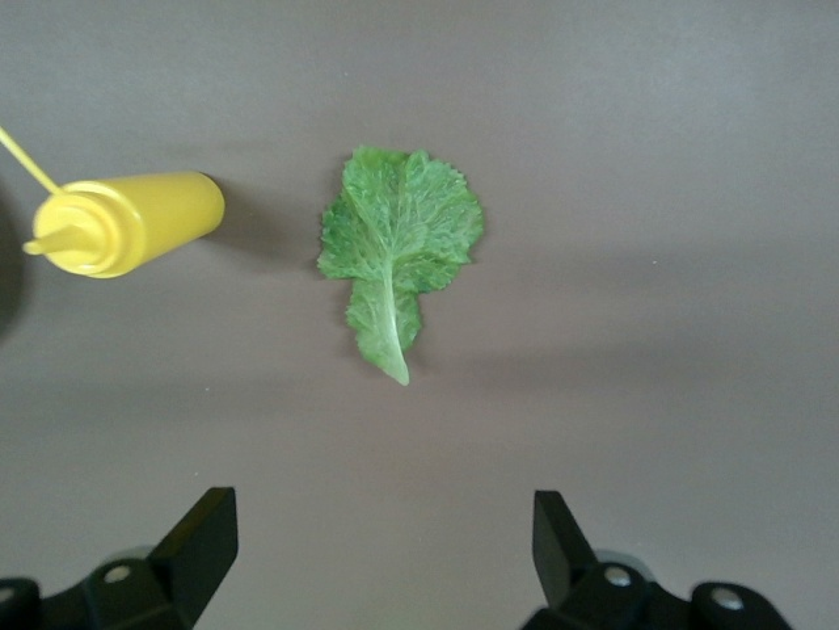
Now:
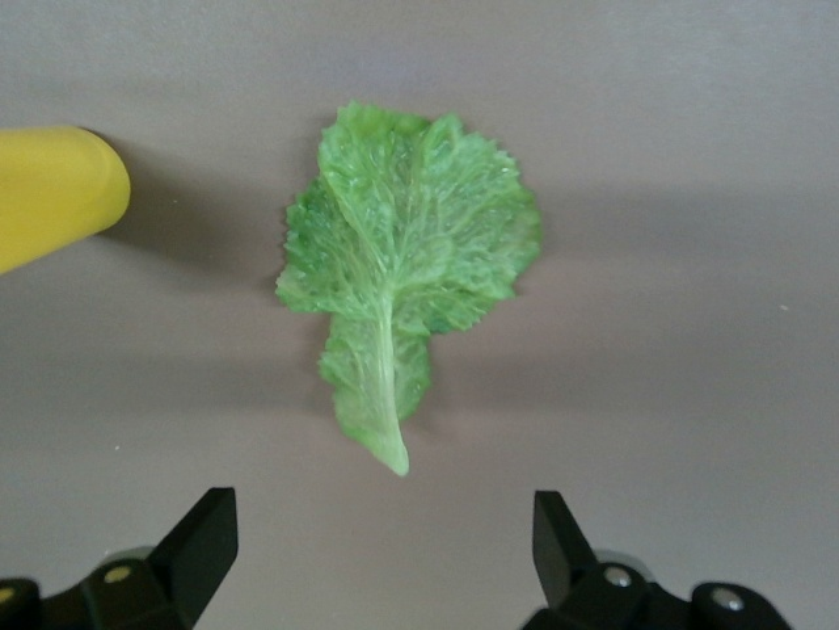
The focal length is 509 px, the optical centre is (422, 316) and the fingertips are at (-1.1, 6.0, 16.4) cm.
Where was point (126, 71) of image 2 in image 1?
[224, 137]
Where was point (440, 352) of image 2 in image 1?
[426, 306]
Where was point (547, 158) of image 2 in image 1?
[483, 172]
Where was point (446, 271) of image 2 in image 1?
[424, 245]
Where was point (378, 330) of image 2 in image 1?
[383, 286]
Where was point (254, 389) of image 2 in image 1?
[302, 339]
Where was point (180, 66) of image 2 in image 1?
[256, 132]
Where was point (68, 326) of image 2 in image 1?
[177, 300]
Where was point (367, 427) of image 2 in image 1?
[380, 352]
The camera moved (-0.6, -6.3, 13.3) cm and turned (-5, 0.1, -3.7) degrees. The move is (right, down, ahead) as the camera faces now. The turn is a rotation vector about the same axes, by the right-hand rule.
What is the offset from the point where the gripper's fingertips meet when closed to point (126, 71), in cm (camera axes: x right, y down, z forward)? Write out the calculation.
Same point in image 1: (224, 137)
Lens distortion: small
With the camera's turn undone = (224, 137) rotated by (5, -0.1, 3.7) degrees = (230, 72)
Shift in x = 230 - 126 = 104 px
Pixels from centre = 230 - 422 = -192 px
Depth = (focal length × move right - pixels from centre × move ahead) / shift = (509 × (-0.6) - (-192) × 13.3) / 104 = (-305.4 - (-2553.6)) / 104 = 2248.2 / 104 = 21.6 cm
Right of the camera ≈ -12.8 cm
Down from the camera ≈ -10.5 cm
Offset = (right, down, depth) - fingertips = (-12.8, -10.5, 21.6) - (-1.1, 6.0, 16.4) = (-11.7, -16.5, 5.2) cm
Is that point where the fingertips would close? no
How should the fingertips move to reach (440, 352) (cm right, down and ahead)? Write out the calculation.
Same point in image 1: (426, 306)
Lens distortion: small
With the camera's turn undone = (426, 306) rotated by (5, -0.1, 3.7) degrees = (427, 262)
Shift in y = 262 - 352 = -90 px
Pixels from centre = 262 - 316 = -54 px
Depth = (focal length × move down - pixels from centre × move ahead) / shift = (509 × (-6.3) - (-54) × 13.3) / (-90) = (-3206.7 - (-718.2)) / (-90) = -2488.5 / (-90) = 27.6 cm
Right of the camera = (x - centre x) × depth / focal length = (440 - 422) × 27.6 / 509 = 1.0 cm
Down from the camera = (y - centre y) × depth / focal length = (352 - 316) × 27.6 / 509 = 2.0 cm
Offset = (right, down, depth) - fingertips = (1.0, 2.0, 27.6) - (-1.1, 6.0, 16.4) = (2.1, -4.0, 11.2) cm
Is that point where the fingertips would close? no
